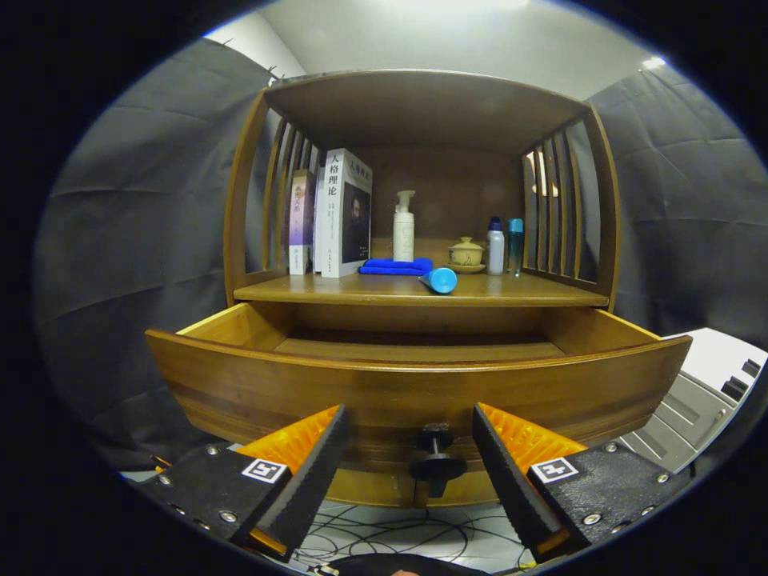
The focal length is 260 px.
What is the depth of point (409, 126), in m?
0.451
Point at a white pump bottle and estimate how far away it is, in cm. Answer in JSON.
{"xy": [403, 227], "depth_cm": 52.1}
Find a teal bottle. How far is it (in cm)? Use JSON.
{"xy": [514, 246], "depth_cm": 53.9}
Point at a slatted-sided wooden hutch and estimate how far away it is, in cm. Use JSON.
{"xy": [419, 105], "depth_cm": 34.9}
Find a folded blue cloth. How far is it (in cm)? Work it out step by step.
Pixel: (395, 266)
Endpoints: (361, 266), (433, 266)
Size in the image = 433 − 361 = 72 px
True size ≈ 13.9 cm
Depth = focal length × true size ÷ size in the image = 260 × 13.9 ÷ 72 = 50.2 cm
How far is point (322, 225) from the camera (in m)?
0.421
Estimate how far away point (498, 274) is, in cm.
52.8
